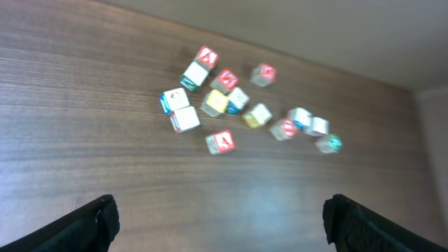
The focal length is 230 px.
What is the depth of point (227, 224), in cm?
35.5
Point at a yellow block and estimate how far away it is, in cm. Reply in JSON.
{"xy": [218, 100], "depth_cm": 36.3}
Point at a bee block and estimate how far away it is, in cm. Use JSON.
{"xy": [220, 141], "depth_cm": 34.9}
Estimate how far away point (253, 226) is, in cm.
37.5
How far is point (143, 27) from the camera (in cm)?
36.3
